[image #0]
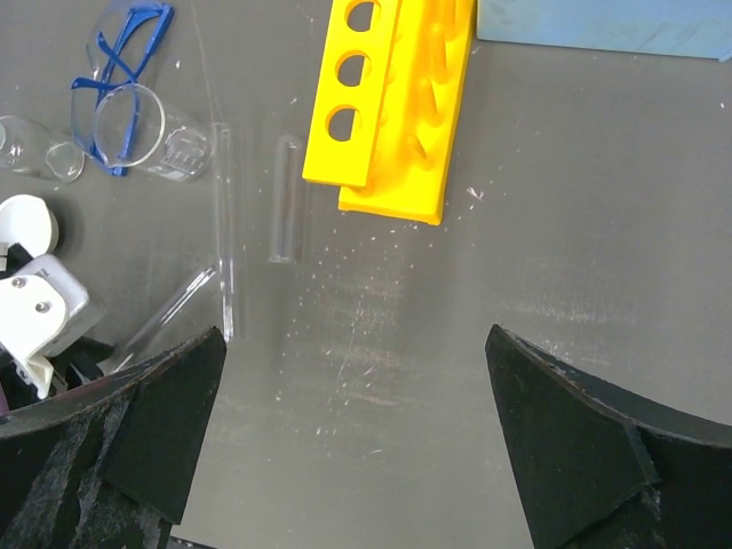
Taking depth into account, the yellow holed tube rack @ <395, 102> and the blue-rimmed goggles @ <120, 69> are 0.284 m apart.
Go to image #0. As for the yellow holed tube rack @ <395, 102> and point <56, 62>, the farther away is point <56, 62>.
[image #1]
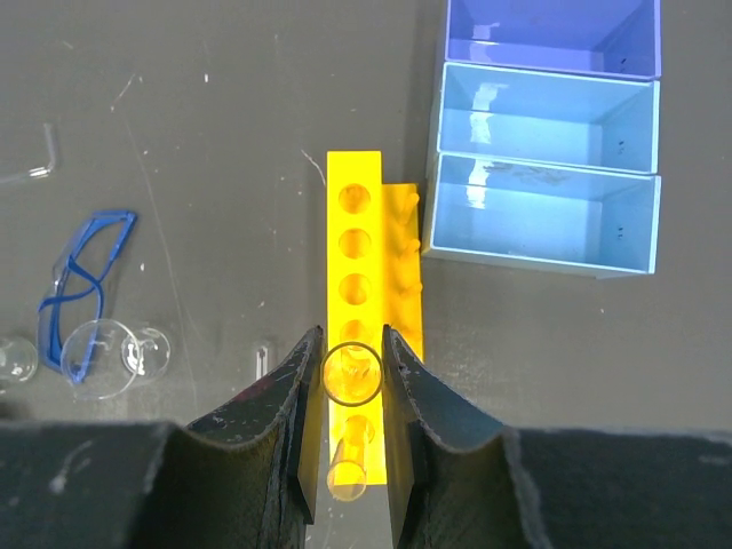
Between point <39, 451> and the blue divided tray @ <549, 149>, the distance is 0.446 m.
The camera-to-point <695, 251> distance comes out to 0.407 m.
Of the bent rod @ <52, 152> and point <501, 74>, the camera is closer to point <501, 74>.
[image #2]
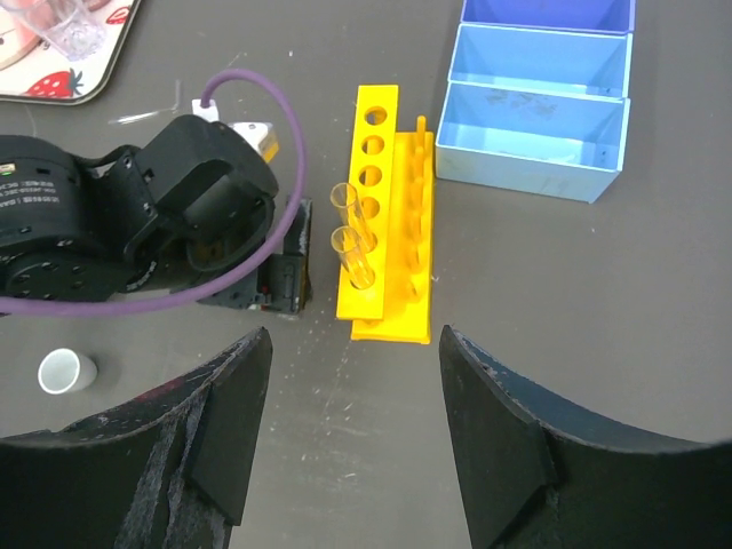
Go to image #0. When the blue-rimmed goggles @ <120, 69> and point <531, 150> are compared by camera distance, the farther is the blue-rimmed goggles @ <120, 69>.
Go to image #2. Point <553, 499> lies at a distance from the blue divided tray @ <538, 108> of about 0.457 m.
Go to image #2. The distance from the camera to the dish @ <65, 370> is 0.459 m.
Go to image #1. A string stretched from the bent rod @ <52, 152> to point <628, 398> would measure 0.568 m.
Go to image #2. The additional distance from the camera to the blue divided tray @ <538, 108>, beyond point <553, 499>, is 0.383 m.
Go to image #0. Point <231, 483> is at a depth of 0.367 m.
